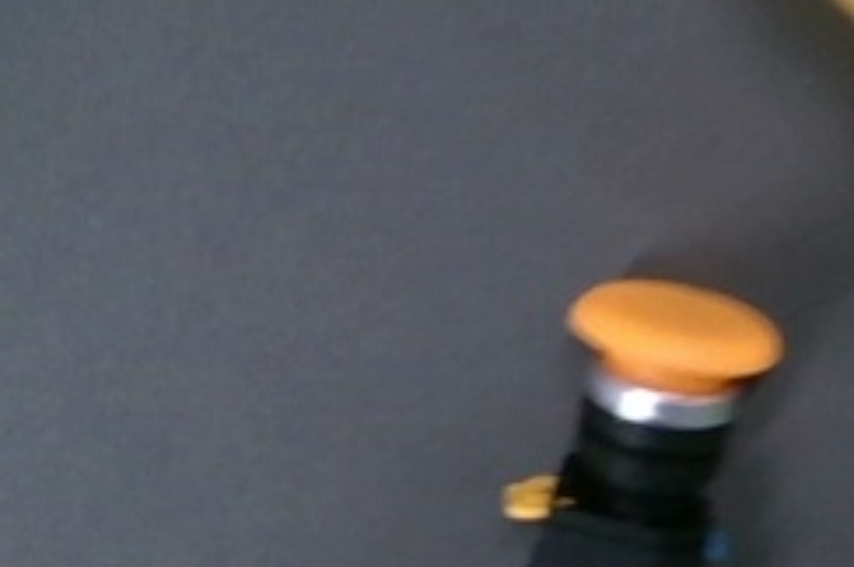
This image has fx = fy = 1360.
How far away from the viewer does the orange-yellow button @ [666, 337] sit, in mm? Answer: About 244 mm from the camera.
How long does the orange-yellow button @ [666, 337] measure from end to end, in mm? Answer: close to 39 mm
